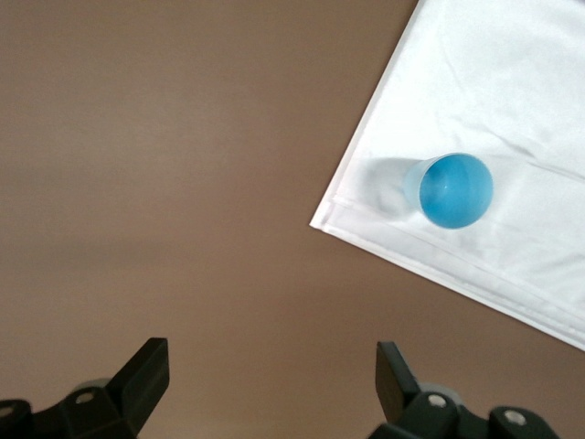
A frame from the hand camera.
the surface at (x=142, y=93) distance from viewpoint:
41.2 cm
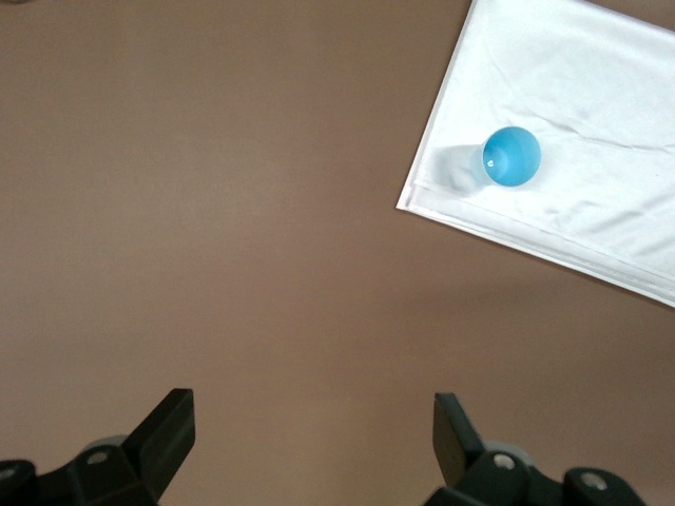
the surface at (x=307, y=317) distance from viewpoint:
62.9 cm
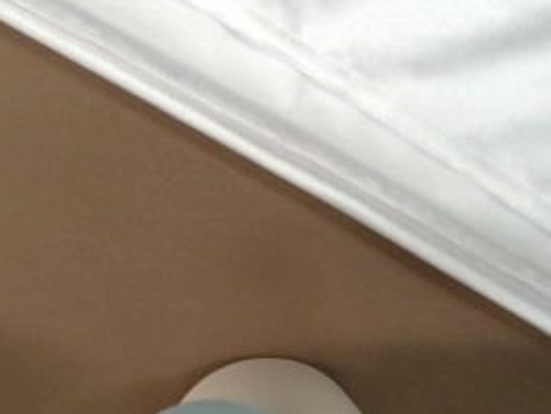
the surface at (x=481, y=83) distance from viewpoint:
34.4 cm
